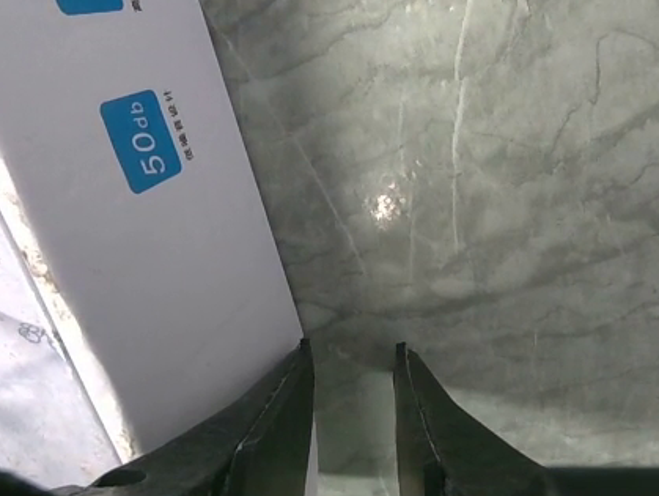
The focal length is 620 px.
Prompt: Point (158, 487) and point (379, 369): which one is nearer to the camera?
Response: Of point (158, 487) and point (379, 369), the camera is closer to point (158, 487).

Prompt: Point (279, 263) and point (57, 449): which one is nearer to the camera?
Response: Of point (279, 263) and point (57, 449), the camera is closer to point (57, 449).

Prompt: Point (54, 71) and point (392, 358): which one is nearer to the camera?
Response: Of point (54, 71) and point (392, 358), the camera is closer to point (54, 71).

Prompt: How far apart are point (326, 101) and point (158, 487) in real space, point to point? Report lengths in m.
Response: A straight line from point (326, 101) to point (158, 487) would be 0.087 meters long.

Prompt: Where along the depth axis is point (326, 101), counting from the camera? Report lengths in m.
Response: From the viewpoint of this photo, point (326, 101) is 0.132 meters away.

